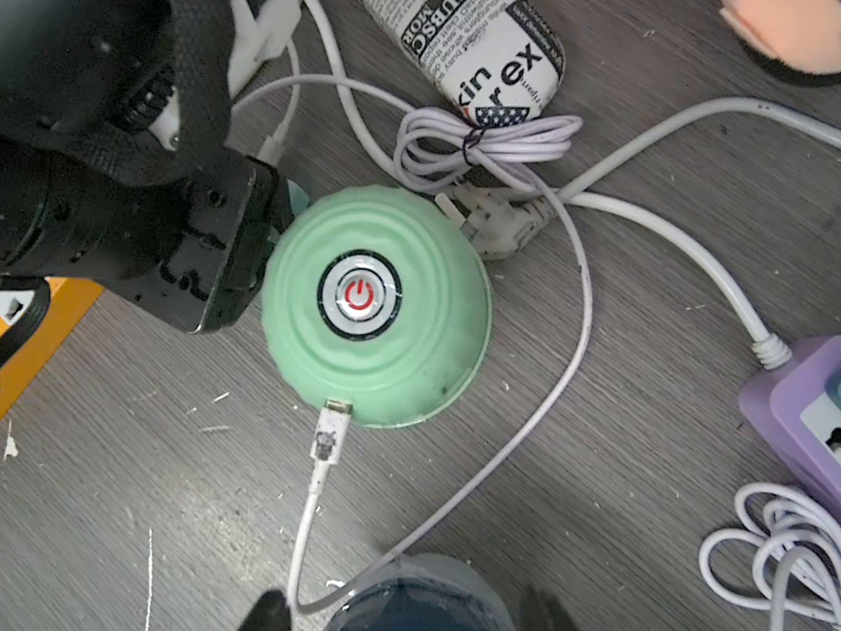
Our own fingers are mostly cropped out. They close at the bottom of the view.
Question: how much left or right till im lined up with the mint green grinder @ (376,308)
Use cm. Use a full sentence.
Answer: The left-right offset of the mint green grinder @ (376,308) with respect to the end effector is 1.4 cm left.

Question: Distance of the mint green grinder @ (376,308) from the lens in cm? Use a full sentence.
Answer: Relative to the camera, the mint green grinder @ (376,308) sits at a depth of 18.8 cm.

Question: Measure how far the white connector @ (331,435) is from the gripper's fingertips. Use cm. Use a full sentence.
Answer: From the end effector fingertips to the white connector @ (331,435) it is 9.7 cm.

